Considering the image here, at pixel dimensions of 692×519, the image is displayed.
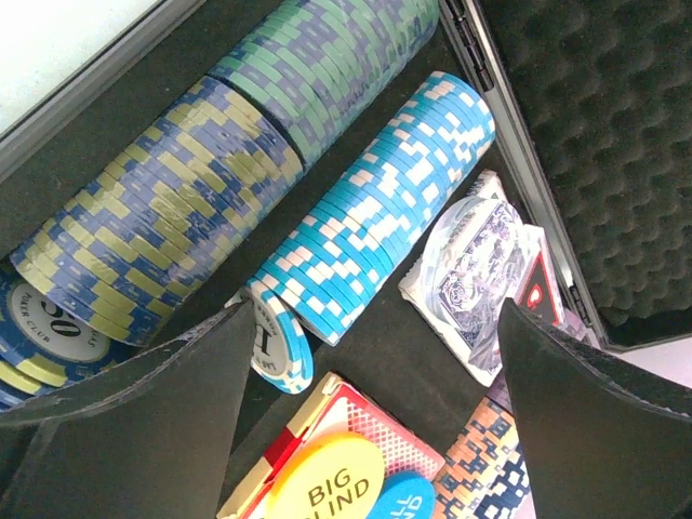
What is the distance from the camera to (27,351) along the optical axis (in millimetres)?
110

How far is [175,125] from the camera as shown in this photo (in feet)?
0.396

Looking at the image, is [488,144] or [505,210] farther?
[505,210]

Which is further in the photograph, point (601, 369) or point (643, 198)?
point (643, 198)

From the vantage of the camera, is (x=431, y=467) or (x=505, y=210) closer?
(x=505, y=210)

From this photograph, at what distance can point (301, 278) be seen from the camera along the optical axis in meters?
0.148

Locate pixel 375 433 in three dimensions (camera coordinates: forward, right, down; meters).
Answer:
(0.191, 0.012, 0.071)

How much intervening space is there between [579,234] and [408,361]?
5.47 inches

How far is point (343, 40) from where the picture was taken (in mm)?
132

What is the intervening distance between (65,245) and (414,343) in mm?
137

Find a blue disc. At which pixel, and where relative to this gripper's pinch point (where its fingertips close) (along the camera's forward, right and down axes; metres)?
(400, 500), offset (0.055, 0.015, 0.089)

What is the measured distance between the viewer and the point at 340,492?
178mm

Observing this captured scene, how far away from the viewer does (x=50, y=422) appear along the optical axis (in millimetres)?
61

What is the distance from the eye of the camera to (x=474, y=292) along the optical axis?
198mm

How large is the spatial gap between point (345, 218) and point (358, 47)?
0.051 metres

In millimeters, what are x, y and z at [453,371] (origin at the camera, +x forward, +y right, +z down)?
(224, 53, 55)

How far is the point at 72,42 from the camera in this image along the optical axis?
15.1 cm

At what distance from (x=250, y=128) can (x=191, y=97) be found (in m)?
0.017
